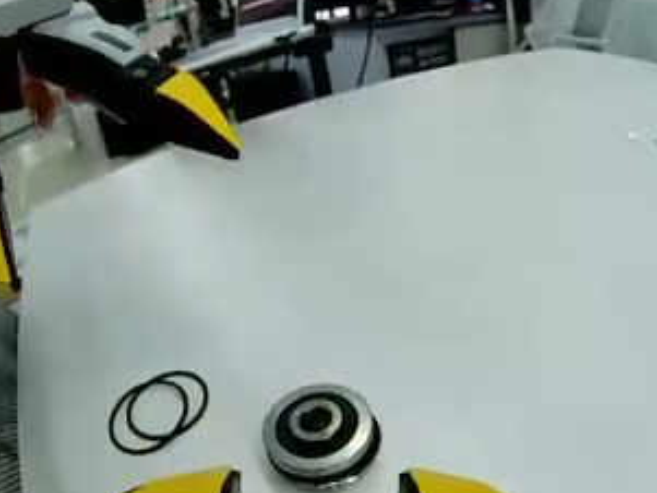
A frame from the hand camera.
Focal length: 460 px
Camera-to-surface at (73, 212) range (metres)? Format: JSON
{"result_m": 0.464}
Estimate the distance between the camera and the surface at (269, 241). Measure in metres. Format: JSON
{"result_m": 0.332}
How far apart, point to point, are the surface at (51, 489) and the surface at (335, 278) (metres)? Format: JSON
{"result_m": 0.197}
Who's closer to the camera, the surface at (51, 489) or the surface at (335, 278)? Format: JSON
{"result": "surface at (51, 489)"}
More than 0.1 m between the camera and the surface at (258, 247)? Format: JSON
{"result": true}
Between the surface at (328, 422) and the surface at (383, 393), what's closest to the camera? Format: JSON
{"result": "surface at (328, 422)"}
